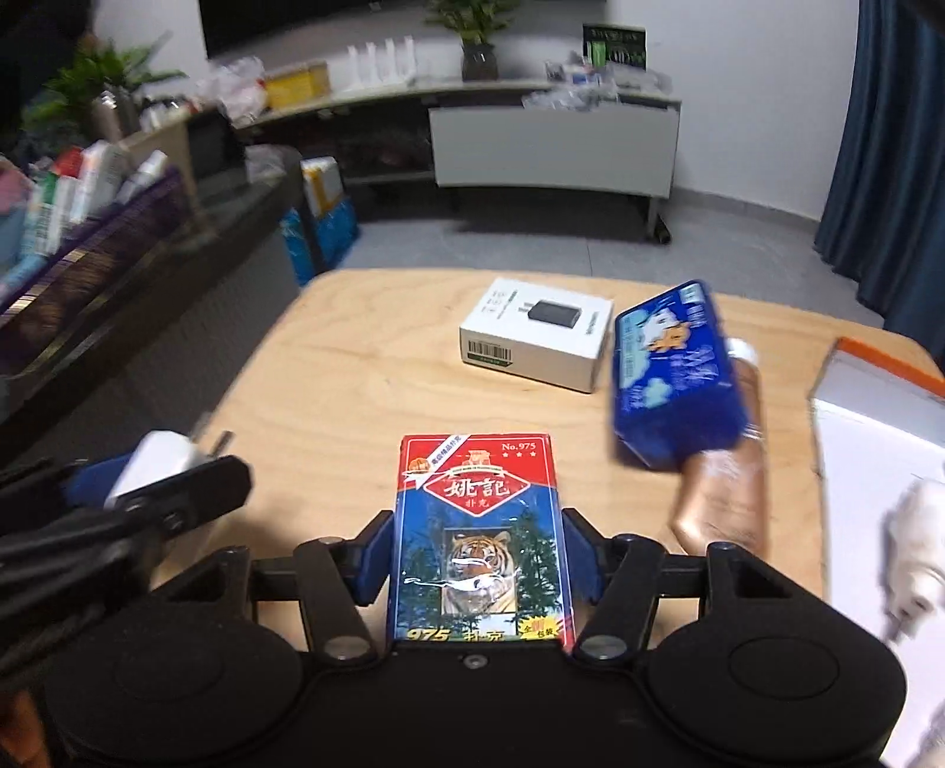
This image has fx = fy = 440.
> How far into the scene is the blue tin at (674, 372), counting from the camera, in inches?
approx. 7.0 inches
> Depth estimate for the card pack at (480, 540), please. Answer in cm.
approx. 12.5 centimeters
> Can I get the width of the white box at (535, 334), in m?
approx. 0.077 meters
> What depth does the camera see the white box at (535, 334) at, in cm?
approx. 22.8 centimeters
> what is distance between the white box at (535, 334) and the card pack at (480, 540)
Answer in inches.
approx. 5.2 inches
